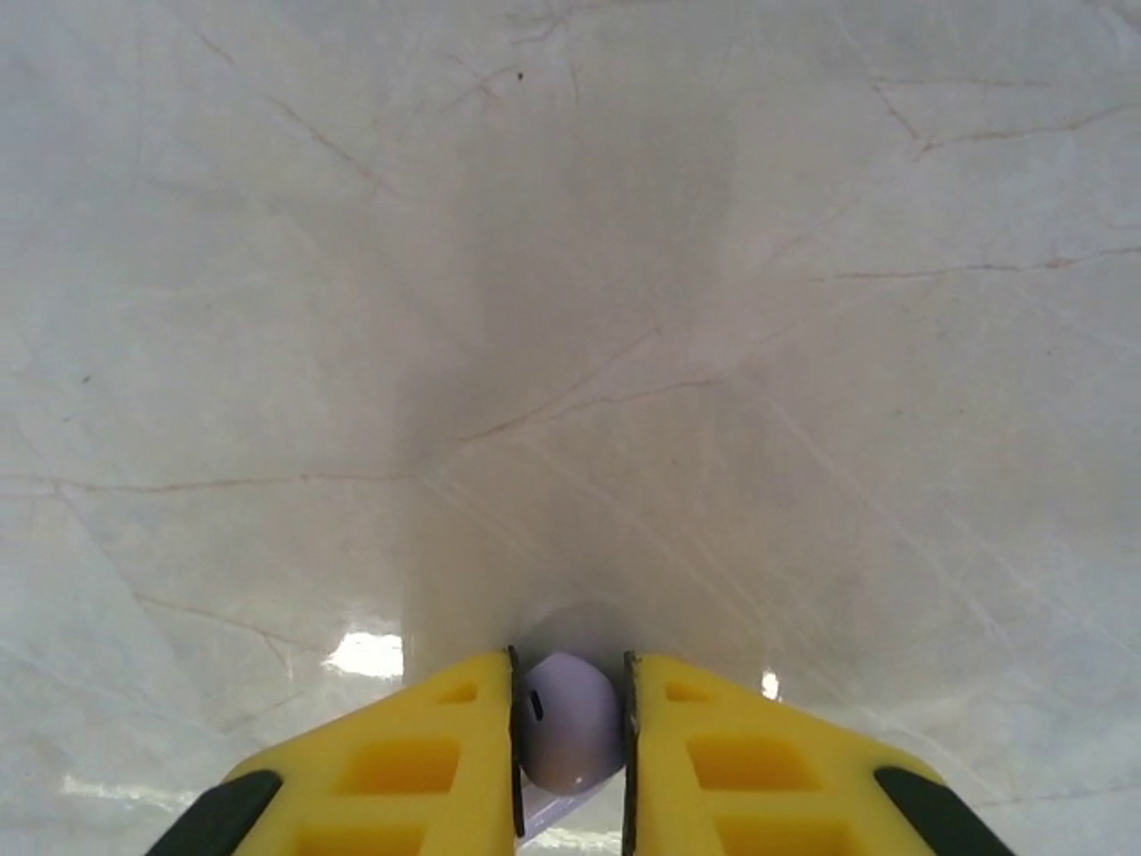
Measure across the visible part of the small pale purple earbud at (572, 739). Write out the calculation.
Real size ≈ 1.7 cm
Endpoints: (572, 655), (572, 796)
Apparent size = 796 − 655 = 141 px
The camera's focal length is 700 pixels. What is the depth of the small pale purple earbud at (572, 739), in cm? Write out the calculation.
Distance = focal length × real size / apparent size = 700 × 1.7 / 141 = 8.4 cm
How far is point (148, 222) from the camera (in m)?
0.078
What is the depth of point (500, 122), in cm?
7.3
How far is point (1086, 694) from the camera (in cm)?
9.3
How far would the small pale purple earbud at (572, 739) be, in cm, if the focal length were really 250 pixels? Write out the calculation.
Distance = focal length × real size / apparent size = 250 × 1.7 / 141 = 3.0 cm
